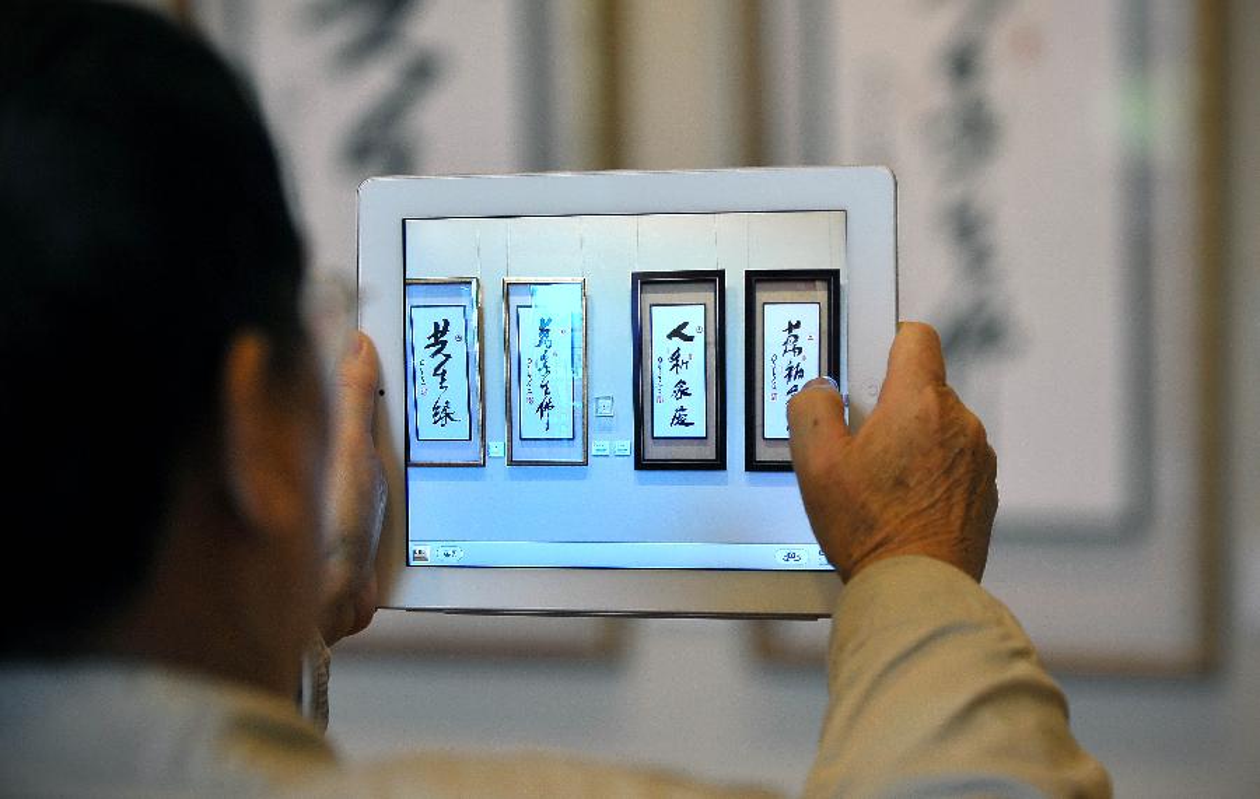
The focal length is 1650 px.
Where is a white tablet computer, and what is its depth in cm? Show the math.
Position in the image: (615, 382)
Opposite edges: (388, 475), (892, 269)
Apparent size = √((892 − 388)² + (475 − 269)²) = 544 px
Real size ≈ 23.5 cm
Depth = focal length × real size / apparent size = 1650 × 23.5 / 544 = 71.3 cm
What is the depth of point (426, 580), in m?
0.726
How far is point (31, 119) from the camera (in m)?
0.462
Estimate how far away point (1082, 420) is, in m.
0.880
